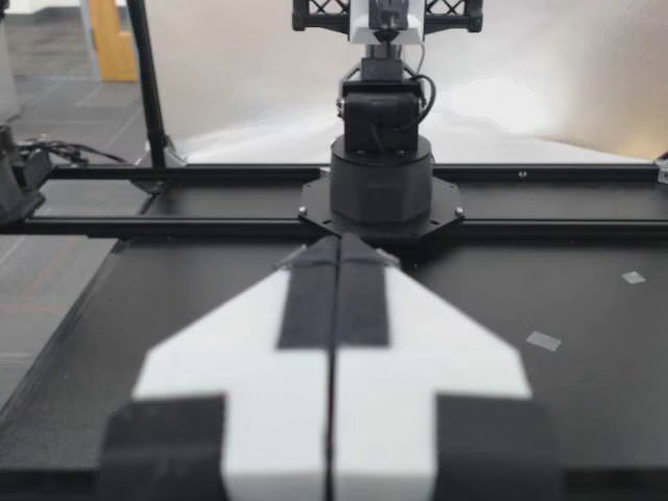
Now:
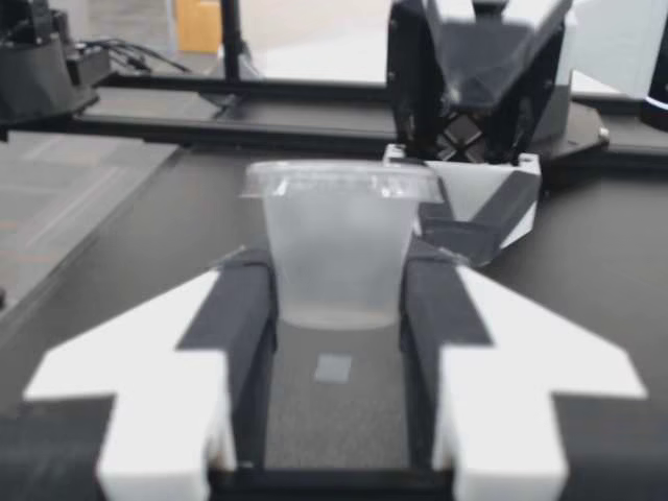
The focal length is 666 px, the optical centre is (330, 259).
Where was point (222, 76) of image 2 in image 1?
[150, 166]
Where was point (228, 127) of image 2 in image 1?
[159, 222]
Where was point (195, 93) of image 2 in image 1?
[128, 181]
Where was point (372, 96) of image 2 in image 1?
[281, 176]
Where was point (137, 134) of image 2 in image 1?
[81, 231]
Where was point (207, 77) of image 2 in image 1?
[137, 167]
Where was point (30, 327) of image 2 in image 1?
[23, 426]
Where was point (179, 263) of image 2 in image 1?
[130, 358]
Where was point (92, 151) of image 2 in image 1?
hidden
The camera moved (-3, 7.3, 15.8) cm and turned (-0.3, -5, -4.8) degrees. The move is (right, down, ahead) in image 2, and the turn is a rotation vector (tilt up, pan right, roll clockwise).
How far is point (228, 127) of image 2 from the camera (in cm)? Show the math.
Match in image 1: (159, 222)
Lens distortion: small
With the camera's turn undone = (159, 222) rotated by (0.3, 5, 4.8) degrees = (223, 208)
Shift in y = 208 - 127 = 81 px
Pixels from centre = 208 - 259 = -51 px
Depth = (focal length · move down - pixels from centre · move ahead) / shift = (666 · 7.3 - (-51) · 15.8) / 81 = (4861.8 - (-805.8)) / 81 = 5667.6 / 81 = 70.0 cm
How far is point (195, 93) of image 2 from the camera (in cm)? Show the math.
Match in image 1: (128, 181)
Lens distortion: small
With the camera's turn undone = (128, 181) rotated by (0.3, 5, 4.8) degrees = (197, 165)
Shift in y = 165 - 93 = 72 px
Pixels from centre = 165 - 259 = -94 px
Depth = (focal length · move down - pixels from centre · move ahead) / shift = (666 · 7.3 - (-94) · 15.8) / 72 = (4861.8 - (-1485.2)) / 72 = 6347 / 72 = 88.2 cm
